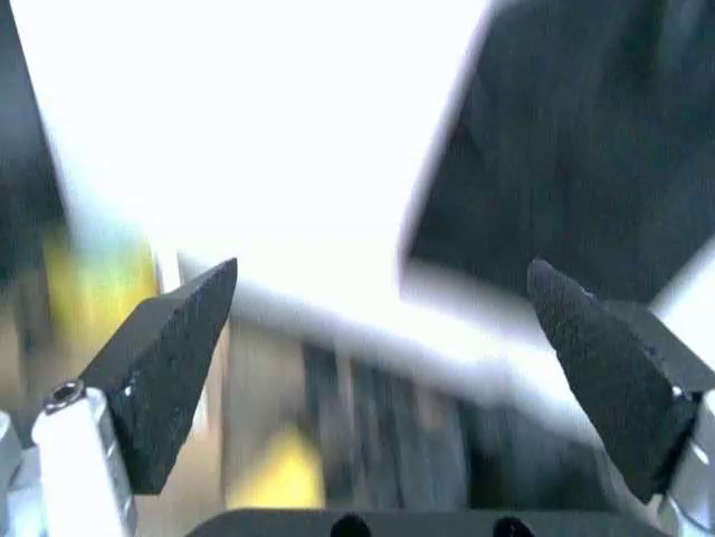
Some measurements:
Q: Range to the surface at <19, 269>? Roughly is fine.
A: I'd say 399 mm.
Q: What distance separates the surface at <601, 178> from the camera? Roughly is fine.
A: That's 342 mm.
Q: Tell me if the surface at <200, 151> is beyond 780 mm from the camera. Return a boolean.
A: False
